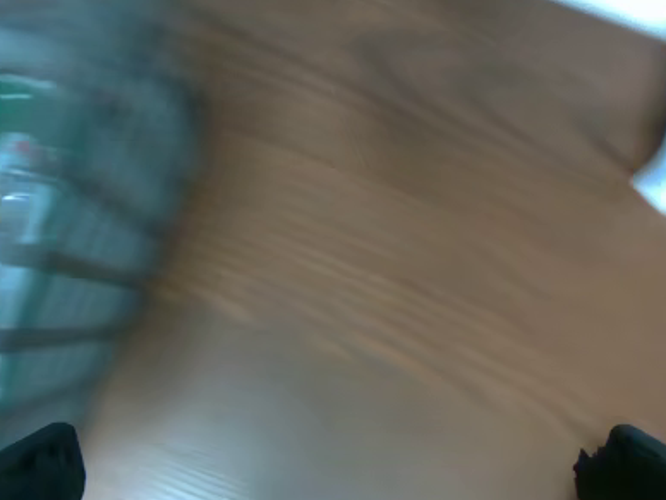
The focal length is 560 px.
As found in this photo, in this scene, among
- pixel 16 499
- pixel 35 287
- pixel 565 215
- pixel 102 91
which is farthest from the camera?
pixel 565 215

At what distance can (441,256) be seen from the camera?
454 millimetres

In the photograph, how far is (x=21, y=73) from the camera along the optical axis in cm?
42.2

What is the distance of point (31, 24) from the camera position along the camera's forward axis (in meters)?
0.428

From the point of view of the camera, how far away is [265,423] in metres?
0.428

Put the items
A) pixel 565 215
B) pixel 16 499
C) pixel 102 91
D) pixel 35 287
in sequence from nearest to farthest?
pixel 16 499 → pixel 35 287 → pixel 102 91 → pixel 565 215

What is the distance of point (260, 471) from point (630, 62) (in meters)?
0.465

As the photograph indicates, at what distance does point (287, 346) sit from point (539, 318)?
8.03 inches

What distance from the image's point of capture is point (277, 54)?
48.0 cm

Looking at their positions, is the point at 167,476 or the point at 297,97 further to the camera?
the point at 297,97

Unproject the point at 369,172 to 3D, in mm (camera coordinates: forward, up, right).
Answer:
(465, 64, 31)

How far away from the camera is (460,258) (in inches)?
17.89

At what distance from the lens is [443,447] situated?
0.429 m

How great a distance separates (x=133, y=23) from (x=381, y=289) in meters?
0.287

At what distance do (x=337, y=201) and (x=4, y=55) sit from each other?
0.278 m

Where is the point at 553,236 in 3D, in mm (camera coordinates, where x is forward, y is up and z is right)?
(460, 11, 182)

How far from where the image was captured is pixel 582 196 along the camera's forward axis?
1.529 feet

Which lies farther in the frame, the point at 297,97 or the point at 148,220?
the point at 297,97

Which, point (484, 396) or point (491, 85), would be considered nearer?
point (484, 396)

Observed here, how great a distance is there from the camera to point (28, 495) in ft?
0.261

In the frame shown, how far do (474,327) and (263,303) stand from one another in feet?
0.557

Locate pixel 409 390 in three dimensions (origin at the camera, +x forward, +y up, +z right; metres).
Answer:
(0.435, -0.110, 0.060)

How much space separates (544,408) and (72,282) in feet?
1.218
